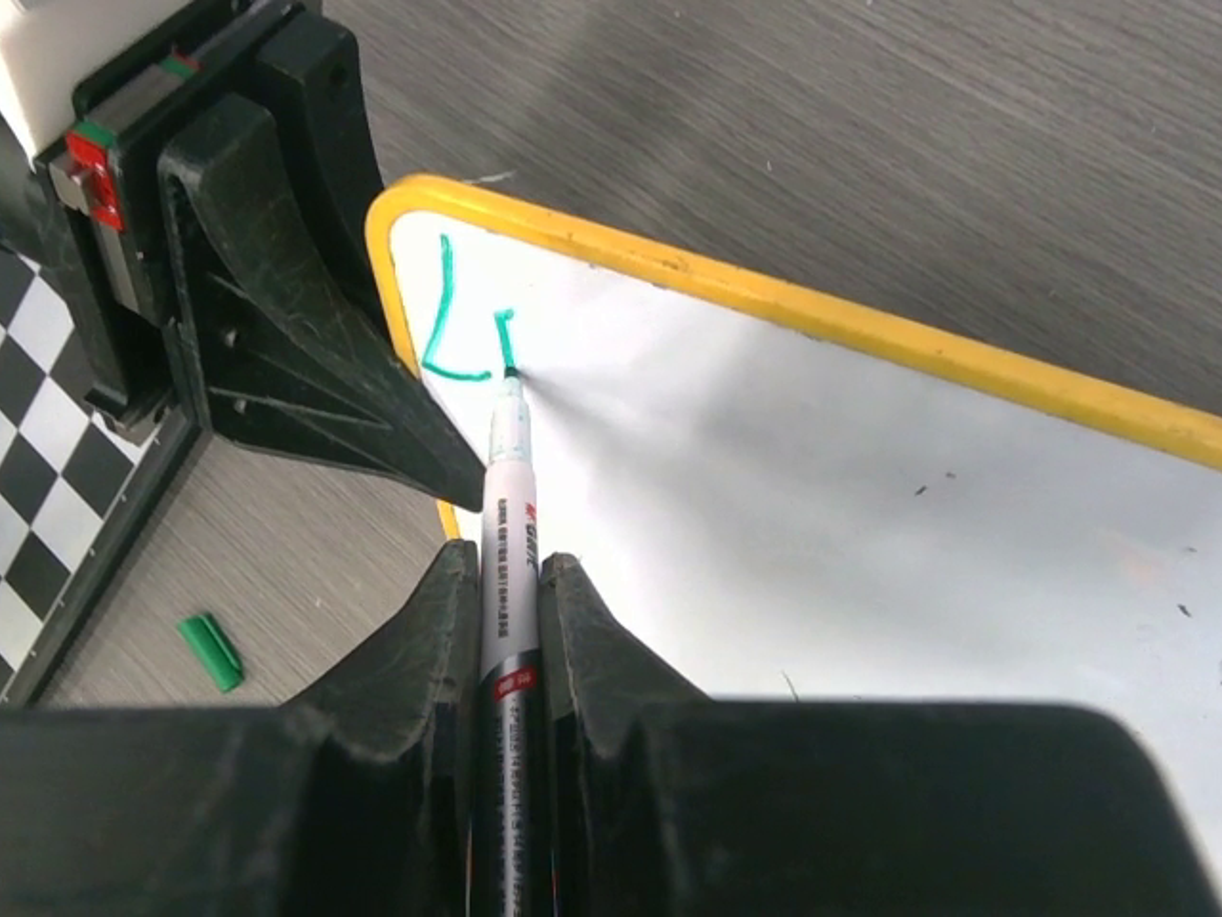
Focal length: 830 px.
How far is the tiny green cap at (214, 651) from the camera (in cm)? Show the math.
Physical size ≈ 4.0 cm
Opposite edges: (191, 617), (237, 685)
Apparent size = sqrt((237 - 191)^2 + (685 - 617)^2) = 82 px
Distance from the camera = focal length * physical size / apparent size = 830 * 4.0 / 82 = 40.5 cm
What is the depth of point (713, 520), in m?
0.191
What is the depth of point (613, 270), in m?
0.145
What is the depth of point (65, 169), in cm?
14.8
